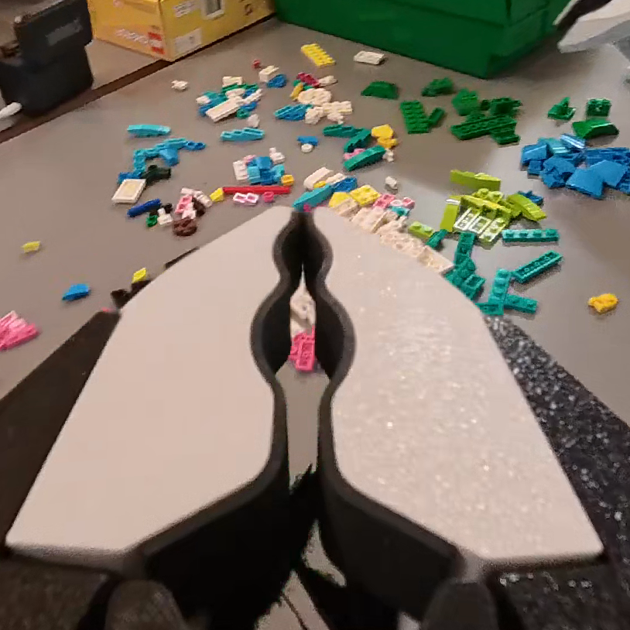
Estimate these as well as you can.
What distance is pixel (121, 73) from the camera at in metres?
Answer: about 0.580 m
How far is pixel (331, 371) to pixel (17, 307) in metres?
Answer: about 0.307 m
distance from camera to pixel (617, 408) in metres?
Answer: about 0.292 m
Find the distance between pixel (121, 73) and pixel (617, 408). [metres]
Answer: about 0.516 m
